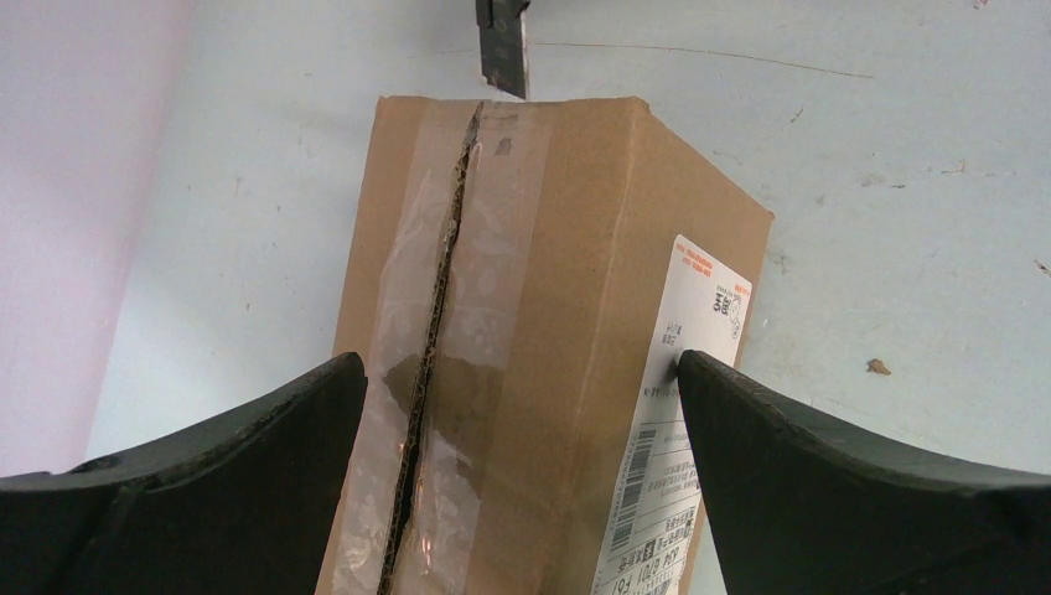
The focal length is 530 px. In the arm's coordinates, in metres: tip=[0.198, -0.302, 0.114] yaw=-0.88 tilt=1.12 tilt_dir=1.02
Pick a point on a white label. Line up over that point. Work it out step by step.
White label: pixel (702, 310)
Where the gripper would land: (520, 362)
Error right in the picture ≈ 0.043 m
Error up in the picture ≈ 0.014 m
Picture right, in the arm's axes = (cos(yaw), sin(yaw)) = (cos(-0.88), sin(-0.88)) = (0.637, -0.771)
Picture up, in the arm's axes = (-sin(yaw), cos(yaw)) = (0.771, 0.637)
Move = error right * picture right + error up * picture up = 0.043 * (0.637, -0.771) + 0.014 * (0.771, 0.637) = (0.038, -0.024) m
New position = tip + move = (0.198, -0.302) + (0.038, -0.024) = (0.236, -0.326) m
Length of the move = sqrt(0.038^2 + (-0.024)^2) = 0.045 m
Already lined up (within 0.02 m)? 0.045 >= 0.02, so no
